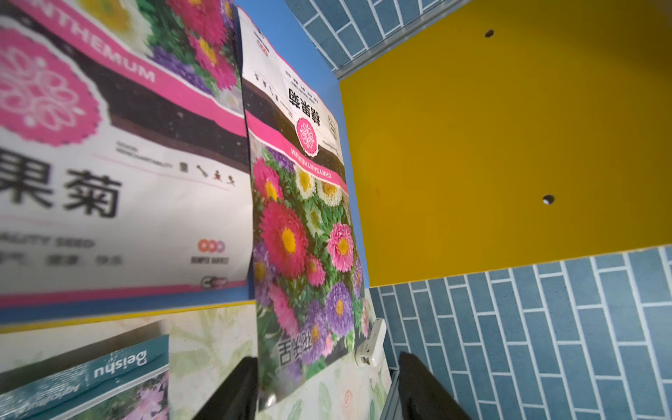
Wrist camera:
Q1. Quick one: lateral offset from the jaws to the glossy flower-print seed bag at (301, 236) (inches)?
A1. Left 0.6 in

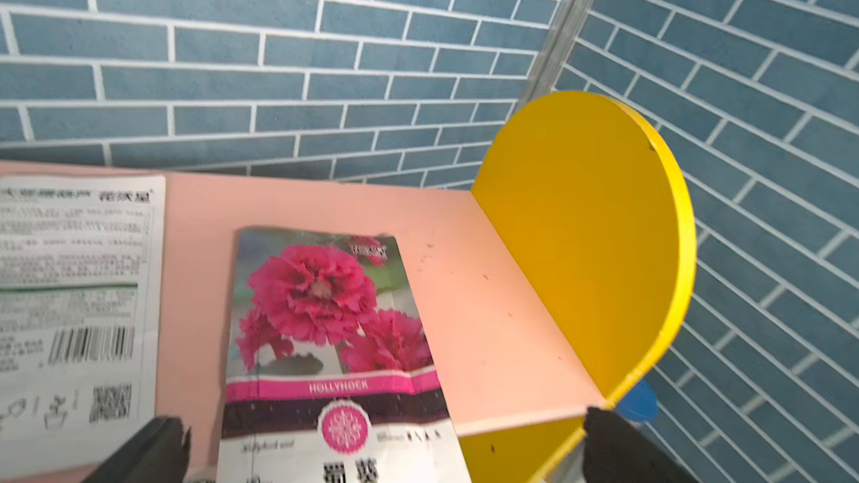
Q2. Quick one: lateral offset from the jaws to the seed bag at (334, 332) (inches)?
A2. Left 1.1 in

